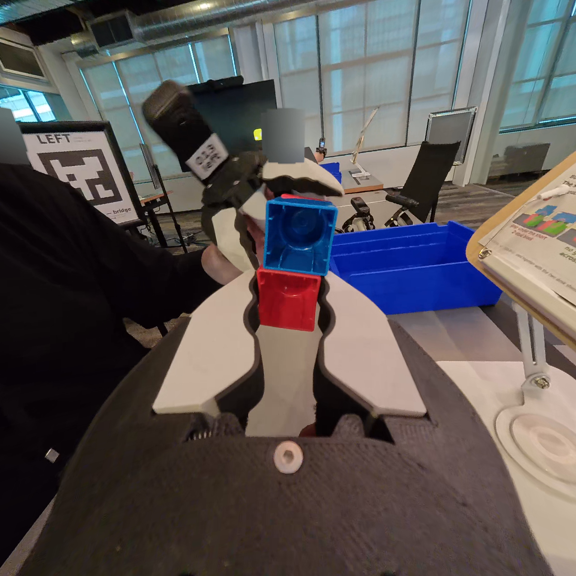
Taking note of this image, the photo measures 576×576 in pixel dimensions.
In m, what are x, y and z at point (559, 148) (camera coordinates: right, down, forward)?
(4.505, -2.326, 4.016)

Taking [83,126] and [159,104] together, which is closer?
[159,104]

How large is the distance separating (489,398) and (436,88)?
5.659 m

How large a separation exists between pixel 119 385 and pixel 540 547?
0.323 metres

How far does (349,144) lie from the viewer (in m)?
4.621

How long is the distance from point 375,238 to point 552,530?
49.9cm

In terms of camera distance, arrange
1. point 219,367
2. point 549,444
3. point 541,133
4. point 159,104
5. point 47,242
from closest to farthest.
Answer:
point 219,367 < point 159,104 < point 549,444 < point 47,242 < point 541,133

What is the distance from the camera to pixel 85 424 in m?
0.308

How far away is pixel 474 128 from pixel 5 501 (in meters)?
5.838

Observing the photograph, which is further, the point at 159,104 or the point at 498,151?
the point at 498,151

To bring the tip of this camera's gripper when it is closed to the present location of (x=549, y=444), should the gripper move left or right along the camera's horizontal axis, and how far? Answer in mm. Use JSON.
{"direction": "right", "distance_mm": 258}

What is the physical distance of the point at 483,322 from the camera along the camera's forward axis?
40.9 cm

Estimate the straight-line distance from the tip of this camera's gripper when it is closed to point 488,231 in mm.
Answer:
280

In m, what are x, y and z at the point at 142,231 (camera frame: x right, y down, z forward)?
(-2.086, -0.812, 3.468)

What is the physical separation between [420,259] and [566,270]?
1.395 ft

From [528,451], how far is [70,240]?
0.577 m

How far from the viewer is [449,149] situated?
1079 millimetres

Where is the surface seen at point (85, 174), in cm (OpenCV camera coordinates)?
(-60.8, -34.0, 72.5)

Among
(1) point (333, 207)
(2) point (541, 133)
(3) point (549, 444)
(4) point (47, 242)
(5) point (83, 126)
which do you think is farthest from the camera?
(2) point (541, 133)

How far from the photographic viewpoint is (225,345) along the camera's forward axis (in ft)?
0.267

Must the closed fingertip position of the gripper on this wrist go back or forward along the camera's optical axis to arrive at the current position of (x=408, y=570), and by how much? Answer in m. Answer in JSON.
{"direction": "back", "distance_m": 0.108}

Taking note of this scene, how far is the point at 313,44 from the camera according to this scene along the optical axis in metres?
3.932

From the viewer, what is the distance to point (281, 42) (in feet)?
12.912

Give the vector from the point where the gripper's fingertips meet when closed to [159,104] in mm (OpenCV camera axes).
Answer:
(-103, -139, 48)

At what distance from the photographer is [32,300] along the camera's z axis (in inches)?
10.80

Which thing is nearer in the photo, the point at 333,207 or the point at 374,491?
the point at 374,491

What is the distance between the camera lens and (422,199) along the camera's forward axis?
47.81 inches
